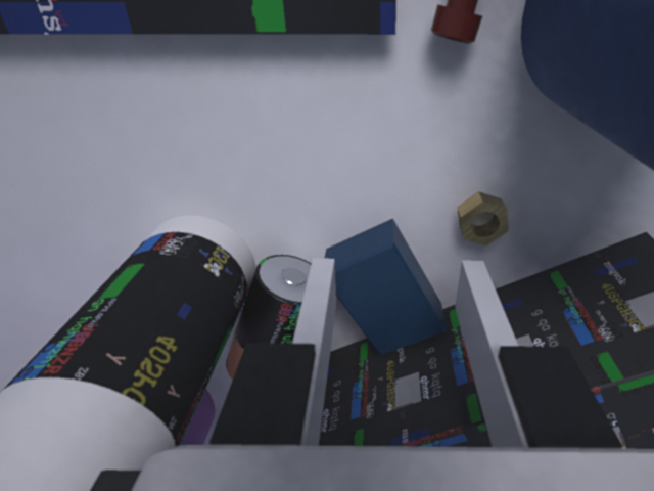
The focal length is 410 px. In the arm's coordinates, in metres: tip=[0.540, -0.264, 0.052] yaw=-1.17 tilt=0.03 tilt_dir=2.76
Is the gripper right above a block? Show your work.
Block: at (385, 288)
Going straight down, the gripper lands at: (396, 261)
Offset right in the picture ≈ -0.004 m
Offset up in the picture ≈ -0.015 m
Picture right, in the arm's axes = (cos(yaw), sin(yaw)) = (cos(-1.17), sin(-1.17)) = (0.390, -0.921)
Picture up, in the arm's axes = (-sin(yaw), cos(yaw)) = (0.921, 0.390)
Move = offset right × picture right + offset up × picture up = -0.004 × (0.390, -0.921) + (-0.015) × (0.921, 0.390) = (-0.015, -0.002) m
Target = tip + move = (0.540, -0.264) + (-0.015, -0.002) = (0.525, -0.266) m
Length of the move = √((-0.015)² + (-0.002)²) = 0.015 m
Lined up (within 0.02 m)? 0.015 < 0.02, so yes
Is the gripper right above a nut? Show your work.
Nut: at (488, 228)
Going straight down, the gripper lands at: (396, 261)
Offset right in the picture ≈ 0.040 m
Offset up in the picture ≈ 0.006 m
Picture right, in the arm's axes = (cos(yaw), sin(yaw)) = (cos(-1.17), sin(-1.17)) = (0.390, -0.921)
Picture up, in the arm's axes = (-sin(yaw), cos(yaw)) = (0.921, 0.390)
Move = offset right × picture right + offset up × picture up = 0.040 × (0.390, -0.921) + 0.006 × (0.921, 0.390) = (0.021, -0.035) m
Target = tip + move = (0.540, -0.264) + (0.021, -0.035) = (0.561, -0.299) m
Length of the move = √(0.021² + (-0.035)²) = 0.041 m
Lined up (within 0.02 m)? 0.041 ≥ 0.02, so no
